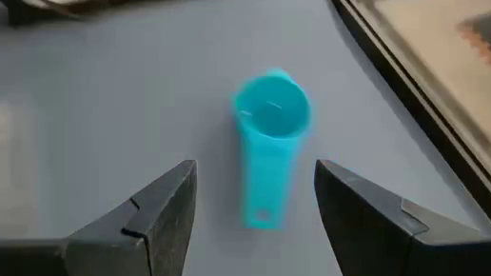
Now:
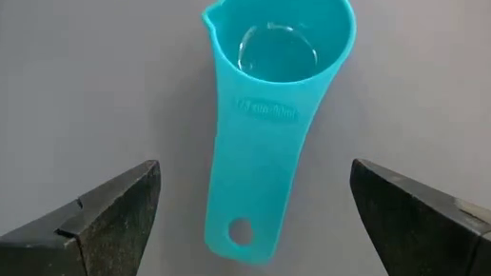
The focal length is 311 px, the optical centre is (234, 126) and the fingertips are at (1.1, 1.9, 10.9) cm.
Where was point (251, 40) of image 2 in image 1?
[257, 112]
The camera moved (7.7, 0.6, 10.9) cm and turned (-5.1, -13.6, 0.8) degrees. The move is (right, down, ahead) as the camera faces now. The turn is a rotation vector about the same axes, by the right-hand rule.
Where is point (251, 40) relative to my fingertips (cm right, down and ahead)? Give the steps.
Match in image 1: (257, 112)
Lens distortion: small
Corrected for the turn = (257, 112) rotated by (5.1, 13.6, -0.8) degrees = (334, 82)
Parallax in x = 334 - 251 = 83 px
Pixels from centre = 334 - 234 = 100 px
Depth = (focal length * move right - pixels from centre * move ahead) / parallax = (311 * 7.7 - 100 * 10.9) / 83 = (2394.7 - 1090) / 83 = 1304.7 / 83 = 15.7 cm
Right of the camera = (x - centre x) * depth / focal length = (251 - 234) * 15.7 / 311 = 0.9 cm
Down from the camera = (y - centre y) * depth / focal length = (40 - 126) * 15.7 / 311 = -4.3 cm
Offset = (right, down, depth) - fingertips = (0.9, -4.3, 15.7) - (1.1, 1.9, 10.9) = (-0.2, -6.2, 4.8) cm
Would closing now pinch that exact spot? no
